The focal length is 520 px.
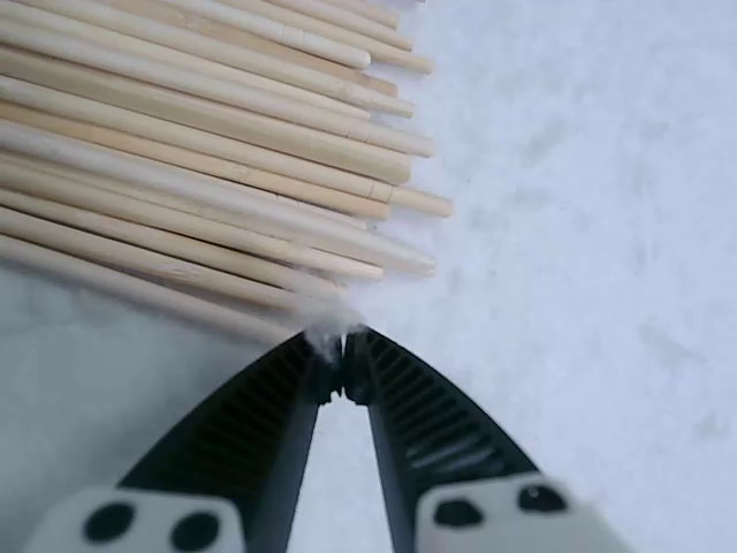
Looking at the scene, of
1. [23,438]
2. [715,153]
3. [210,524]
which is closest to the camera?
[210,524]

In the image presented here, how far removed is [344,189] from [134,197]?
0.187 feet

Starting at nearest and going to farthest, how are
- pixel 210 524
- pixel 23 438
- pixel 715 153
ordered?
pixel 210 524, pixel 23 438, pixel 715 153

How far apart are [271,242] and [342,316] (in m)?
0.03

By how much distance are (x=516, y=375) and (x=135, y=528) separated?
115 millimetres

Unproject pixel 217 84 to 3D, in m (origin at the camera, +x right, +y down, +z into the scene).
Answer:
(-0.040, -0.051, 0.146)

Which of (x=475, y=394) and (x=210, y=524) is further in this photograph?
(x=475, y=394)

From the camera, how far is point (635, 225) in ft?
0.57

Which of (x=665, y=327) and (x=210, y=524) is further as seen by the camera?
(x=665, y=327)

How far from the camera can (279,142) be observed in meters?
0.15

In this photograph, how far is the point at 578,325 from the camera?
16.5cm

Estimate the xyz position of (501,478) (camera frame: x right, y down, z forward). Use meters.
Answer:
(0.023, 0.034, 0.085)

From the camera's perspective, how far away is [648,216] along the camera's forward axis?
177 mm

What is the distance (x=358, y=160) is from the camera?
0.15m

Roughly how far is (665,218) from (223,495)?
0.17 m

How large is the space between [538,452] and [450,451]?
0.08 meters

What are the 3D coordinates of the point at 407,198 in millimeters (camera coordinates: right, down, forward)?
(13, -21, 155)

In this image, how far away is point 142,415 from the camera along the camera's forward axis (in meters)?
0.14

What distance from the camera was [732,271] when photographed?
0.595 ft

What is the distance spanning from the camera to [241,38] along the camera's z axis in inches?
5.96

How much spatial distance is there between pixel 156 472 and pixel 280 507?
0.86 inches

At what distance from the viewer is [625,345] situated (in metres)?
0.17

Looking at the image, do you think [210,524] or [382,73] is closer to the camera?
[210,524]
